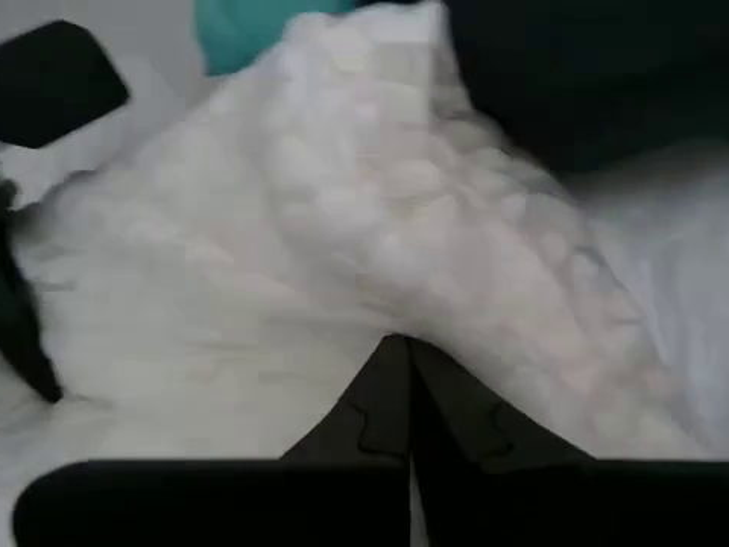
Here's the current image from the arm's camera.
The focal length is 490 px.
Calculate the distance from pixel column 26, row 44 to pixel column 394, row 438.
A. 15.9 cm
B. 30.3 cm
A
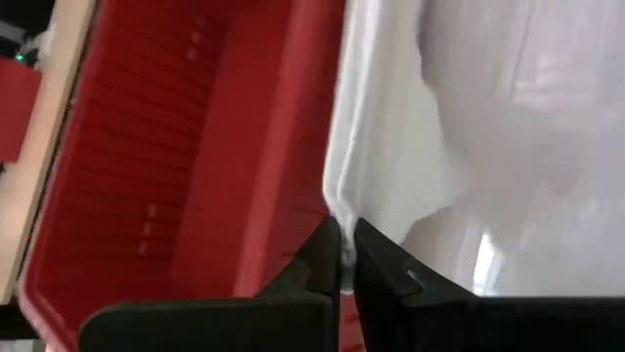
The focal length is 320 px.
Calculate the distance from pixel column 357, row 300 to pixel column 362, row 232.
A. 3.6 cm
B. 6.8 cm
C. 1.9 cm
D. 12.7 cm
C
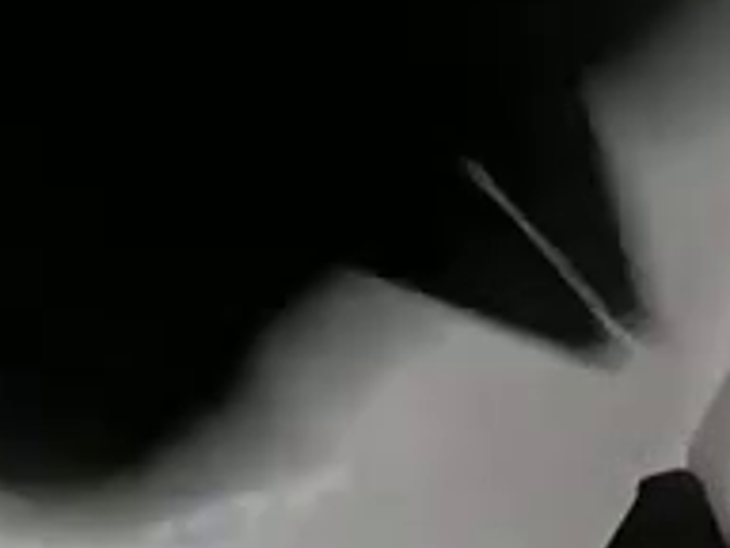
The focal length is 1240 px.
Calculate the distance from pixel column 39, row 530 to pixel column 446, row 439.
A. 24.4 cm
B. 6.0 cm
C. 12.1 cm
C
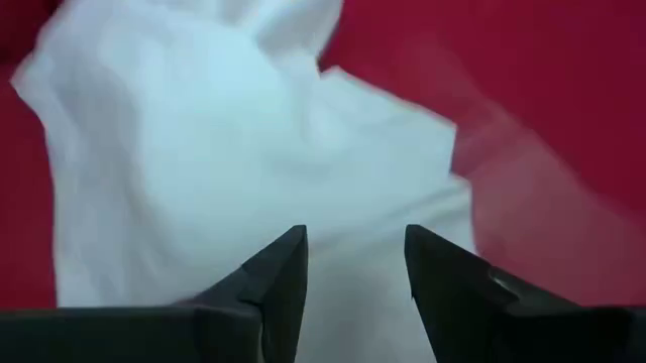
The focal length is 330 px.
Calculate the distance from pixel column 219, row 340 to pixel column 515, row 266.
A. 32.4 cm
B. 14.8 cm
B
